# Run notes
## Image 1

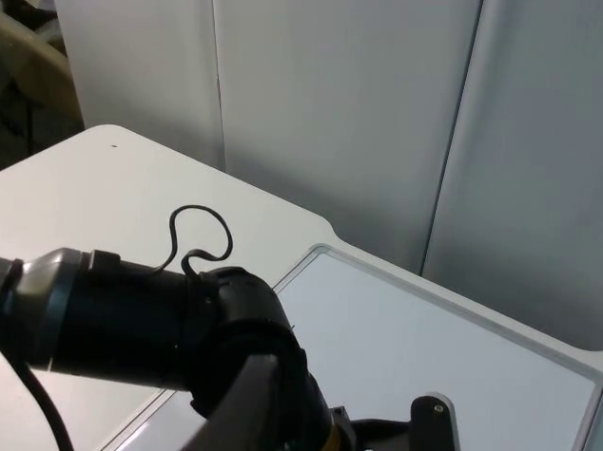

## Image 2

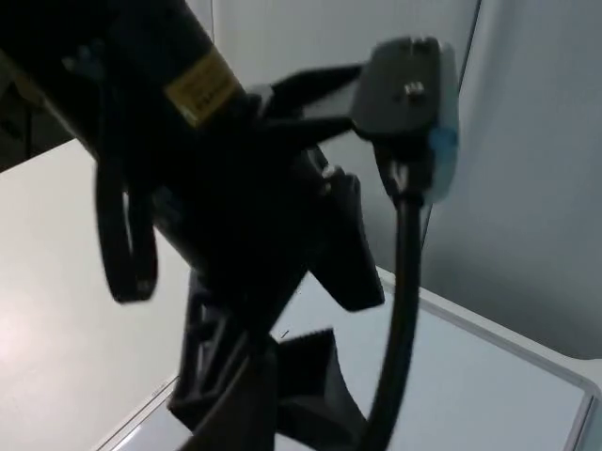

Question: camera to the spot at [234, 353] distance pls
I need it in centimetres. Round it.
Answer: 19

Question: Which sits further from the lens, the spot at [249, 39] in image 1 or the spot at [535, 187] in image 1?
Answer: spot at [249, 39] in image 1

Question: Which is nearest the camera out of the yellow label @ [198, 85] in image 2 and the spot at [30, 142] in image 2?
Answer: yellow label @ [198, 85] in image 2

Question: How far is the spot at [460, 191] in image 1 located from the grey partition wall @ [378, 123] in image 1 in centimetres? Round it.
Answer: 14

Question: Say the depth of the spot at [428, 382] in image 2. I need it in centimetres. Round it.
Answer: 64

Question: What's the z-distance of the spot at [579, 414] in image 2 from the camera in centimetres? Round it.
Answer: 62

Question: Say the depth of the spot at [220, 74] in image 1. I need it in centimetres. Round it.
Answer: 91

